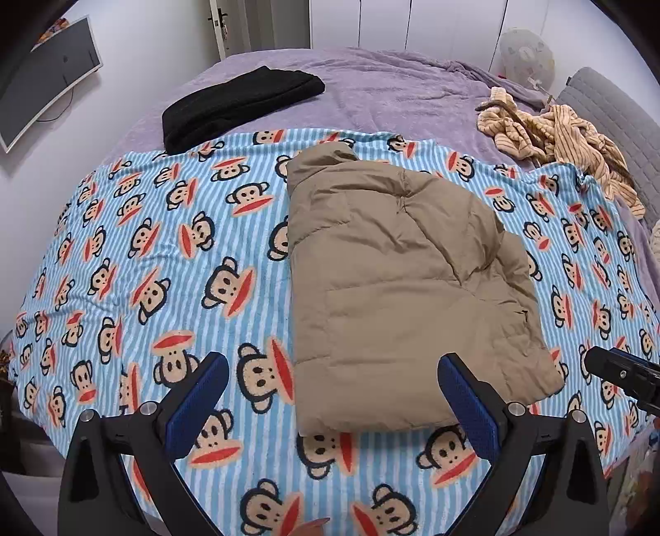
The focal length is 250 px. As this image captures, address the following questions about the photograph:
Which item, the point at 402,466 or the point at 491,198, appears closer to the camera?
the point at 402,466

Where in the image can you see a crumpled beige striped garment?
(556,136)

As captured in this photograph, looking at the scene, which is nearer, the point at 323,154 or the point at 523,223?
the point at 323,154

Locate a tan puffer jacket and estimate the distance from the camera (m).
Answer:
[392, 280], 0.217 m

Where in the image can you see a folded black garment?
[239, 103]

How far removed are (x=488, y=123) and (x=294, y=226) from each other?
70.2 centimetres

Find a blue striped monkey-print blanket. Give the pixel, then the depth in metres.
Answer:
[144, 247], 0.346 metres

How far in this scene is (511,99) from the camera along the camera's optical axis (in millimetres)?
528

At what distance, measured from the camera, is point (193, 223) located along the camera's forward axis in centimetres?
36.4

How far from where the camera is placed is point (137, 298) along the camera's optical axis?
1.012 ft

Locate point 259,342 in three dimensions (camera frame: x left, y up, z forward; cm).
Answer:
(8.7, -7.2, 28.7)

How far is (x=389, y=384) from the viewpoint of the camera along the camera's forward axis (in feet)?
0.58

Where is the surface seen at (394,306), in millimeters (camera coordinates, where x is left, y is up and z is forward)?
(-52, -20, 206)

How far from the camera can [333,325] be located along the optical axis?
0.680 ft

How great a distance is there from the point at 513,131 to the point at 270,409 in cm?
85.5

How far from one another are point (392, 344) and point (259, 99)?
64.6 centimetres

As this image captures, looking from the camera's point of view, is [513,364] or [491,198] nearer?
[513,364]

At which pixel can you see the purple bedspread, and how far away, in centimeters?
[392,83], 66.9 centimeters

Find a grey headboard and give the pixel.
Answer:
(610, 115)

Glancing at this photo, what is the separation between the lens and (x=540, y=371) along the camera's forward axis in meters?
0.17

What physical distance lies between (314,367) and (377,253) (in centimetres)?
11.6

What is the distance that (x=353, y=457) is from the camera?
229 millimetres

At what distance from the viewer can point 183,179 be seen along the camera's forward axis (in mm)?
410
